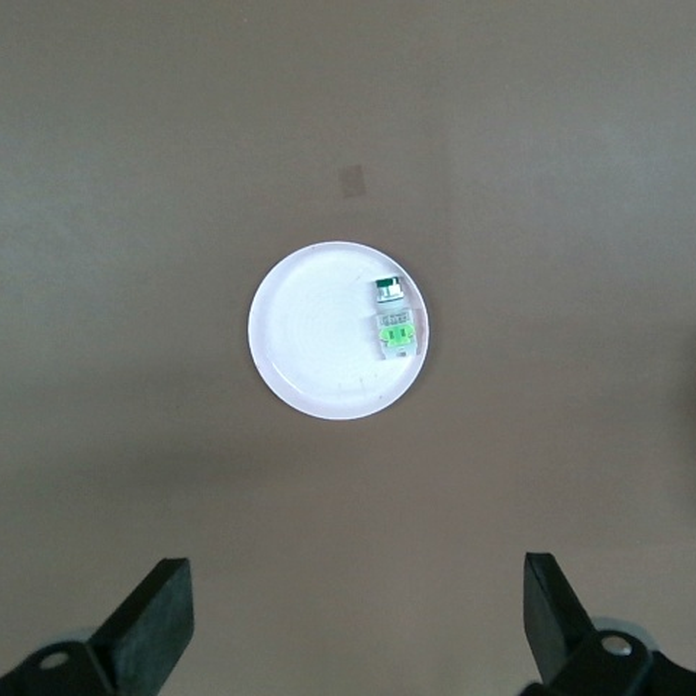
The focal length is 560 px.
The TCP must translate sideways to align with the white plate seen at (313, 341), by 3 inches left.
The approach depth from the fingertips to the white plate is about 17 inches.
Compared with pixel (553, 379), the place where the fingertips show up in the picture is lower.
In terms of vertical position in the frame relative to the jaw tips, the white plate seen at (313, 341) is further up.
